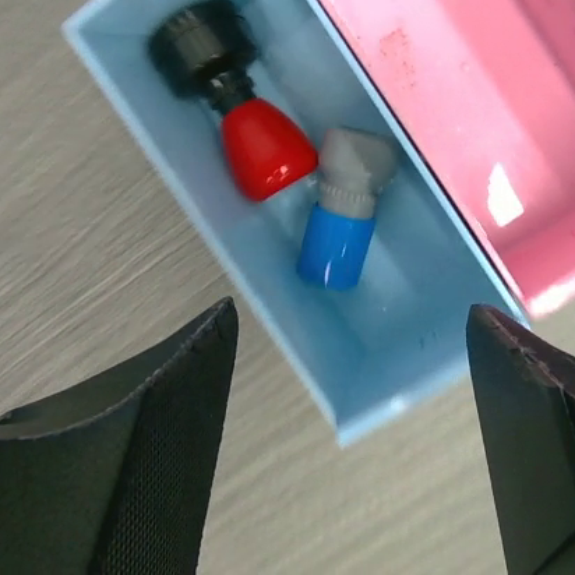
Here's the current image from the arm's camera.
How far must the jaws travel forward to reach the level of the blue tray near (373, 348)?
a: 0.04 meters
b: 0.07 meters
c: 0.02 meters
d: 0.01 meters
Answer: a: 0.04 meters
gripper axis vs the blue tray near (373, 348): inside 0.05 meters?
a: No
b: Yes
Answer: a: No
